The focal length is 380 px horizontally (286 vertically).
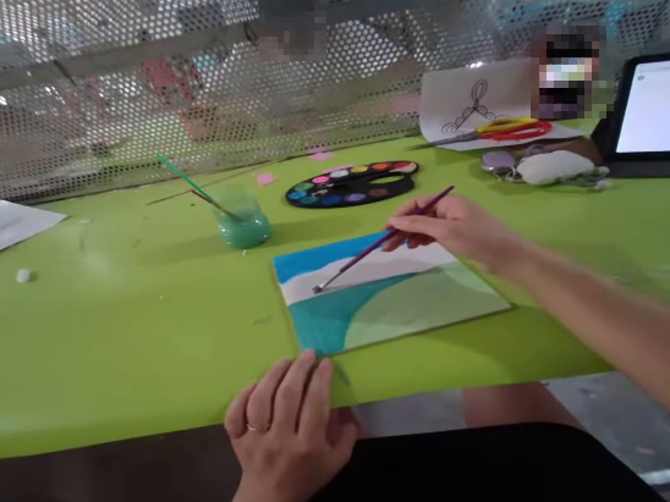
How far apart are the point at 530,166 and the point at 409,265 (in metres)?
0.259

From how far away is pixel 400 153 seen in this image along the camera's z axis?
2.246ft

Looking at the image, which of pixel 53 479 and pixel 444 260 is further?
pixel 53 479

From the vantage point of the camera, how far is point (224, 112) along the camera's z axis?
40.50 inches

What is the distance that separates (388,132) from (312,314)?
601 mm

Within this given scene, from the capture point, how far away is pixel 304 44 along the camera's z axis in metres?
1.237

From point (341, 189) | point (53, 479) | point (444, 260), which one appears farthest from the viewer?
point (53, 479)

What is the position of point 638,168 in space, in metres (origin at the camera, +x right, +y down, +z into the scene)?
(0.378, -0.134, 0.519)

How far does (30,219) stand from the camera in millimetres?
663

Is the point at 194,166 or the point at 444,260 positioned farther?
the point at 194,166

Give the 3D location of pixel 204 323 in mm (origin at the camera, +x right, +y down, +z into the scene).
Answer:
(-130, 95, 365)

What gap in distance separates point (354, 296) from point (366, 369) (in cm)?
9.4

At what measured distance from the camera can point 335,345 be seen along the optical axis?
0.315 meters

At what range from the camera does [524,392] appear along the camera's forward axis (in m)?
0.572

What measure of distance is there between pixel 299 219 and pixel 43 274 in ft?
1.216

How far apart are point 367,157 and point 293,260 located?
0.356 meters

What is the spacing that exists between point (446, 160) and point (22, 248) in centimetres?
70.9

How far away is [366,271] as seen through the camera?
0.395 meters

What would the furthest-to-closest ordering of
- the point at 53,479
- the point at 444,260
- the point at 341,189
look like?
the point at 53,479
the point at 341,189
the point at 444,260

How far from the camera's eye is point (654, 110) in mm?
512

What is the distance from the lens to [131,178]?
0.774 meters

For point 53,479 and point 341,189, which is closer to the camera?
point 341,189

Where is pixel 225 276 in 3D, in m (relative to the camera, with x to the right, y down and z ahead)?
(-0.128, 0.039, 0.432)
